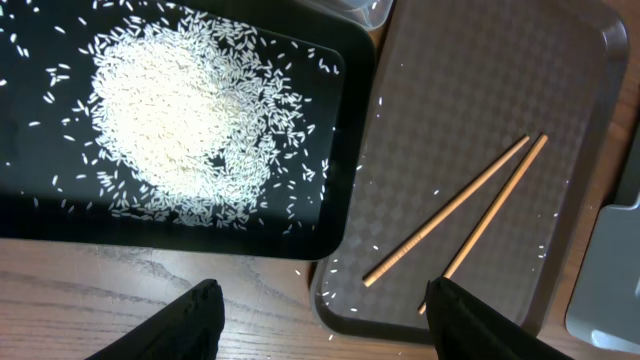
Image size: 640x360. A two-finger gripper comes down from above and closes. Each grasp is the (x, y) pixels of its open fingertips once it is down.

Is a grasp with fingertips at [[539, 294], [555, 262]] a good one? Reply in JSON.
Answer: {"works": false, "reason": "too_narrow"}

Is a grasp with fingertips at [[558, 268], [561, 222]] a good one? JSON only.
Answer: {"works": false, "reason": "slips"}

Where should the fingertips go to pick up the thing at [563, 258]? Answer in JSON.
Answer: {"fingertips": [[544, 238], [575, 251]]}

